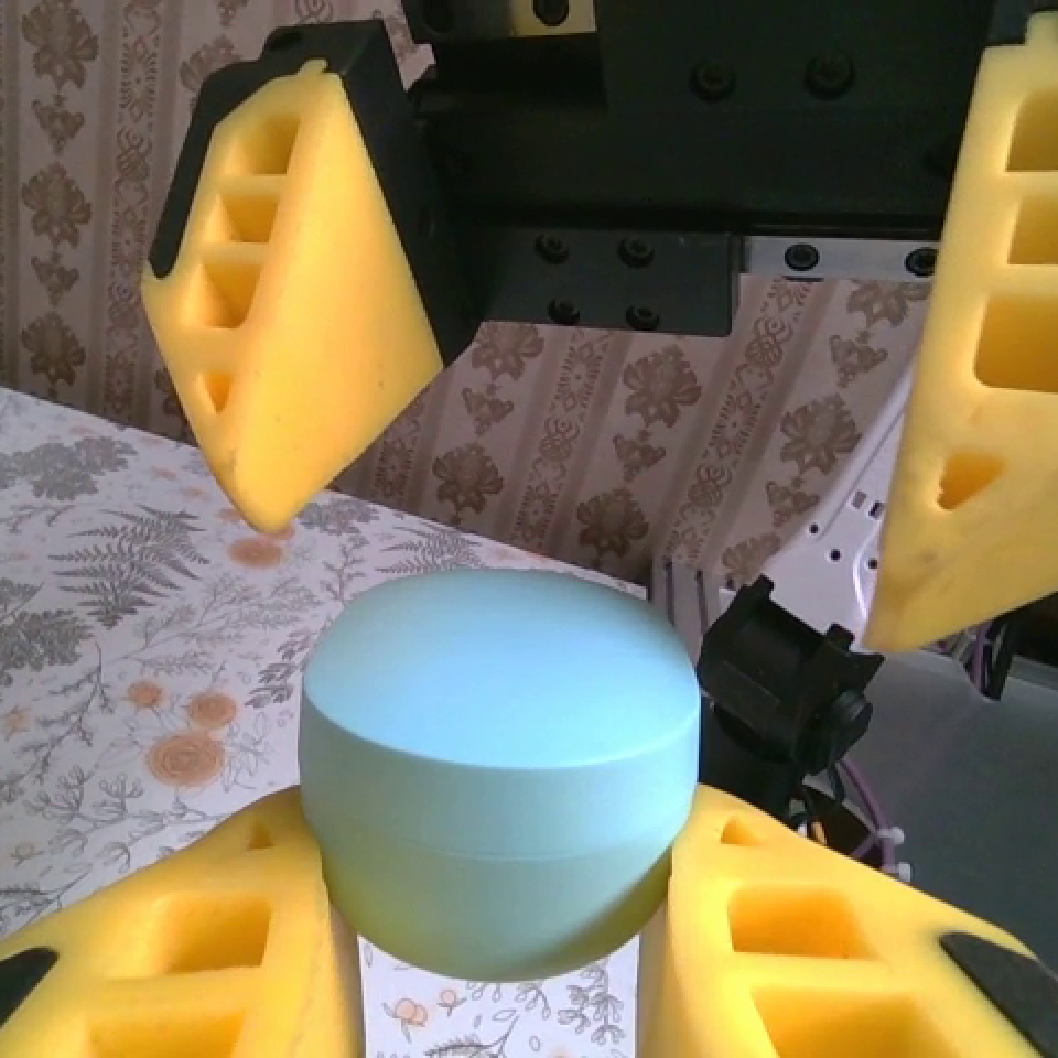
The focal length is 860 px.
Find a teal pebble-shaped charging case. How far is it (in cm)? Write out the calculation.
Position in the image: (499, 717)
Edge pixels: (301, 768), (695, 782)
Span in pixels = sqrt((695 - 301)^2 + (782 - 768)^2) = 394 px
True span: about 3.5 cm
Depth = focal length * true span / span in pixels = 860 * 3.5 / 394 = 7.6 cm
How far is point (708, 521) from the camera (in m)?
0.784
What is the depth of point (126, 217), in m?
0.750
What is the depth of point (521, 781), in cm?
6.7
